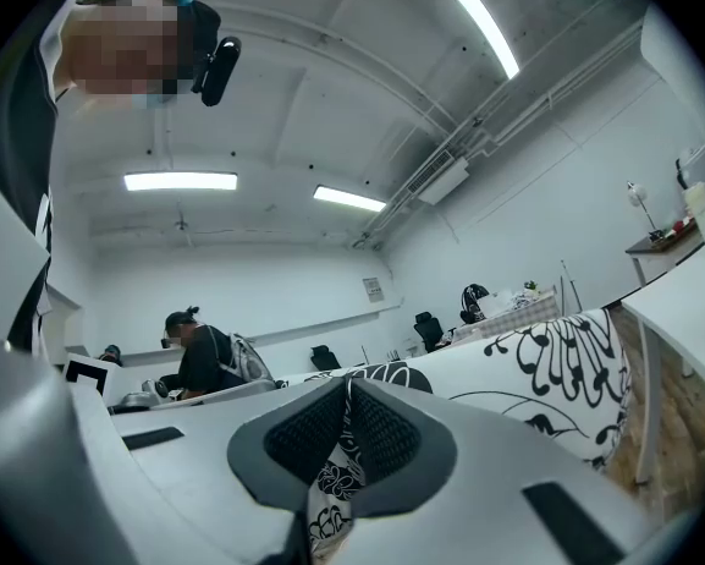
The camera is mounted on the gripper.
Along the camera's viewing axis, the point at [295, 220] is three hundred thirty-five centimetres out.
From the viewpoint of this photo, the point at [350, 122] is two hundred seven centimetres away.
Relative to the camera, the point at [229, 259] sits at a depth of two hundred seventy-eight centimetres.
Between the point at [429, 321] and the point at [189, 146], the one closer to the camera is the point at [189, 146].
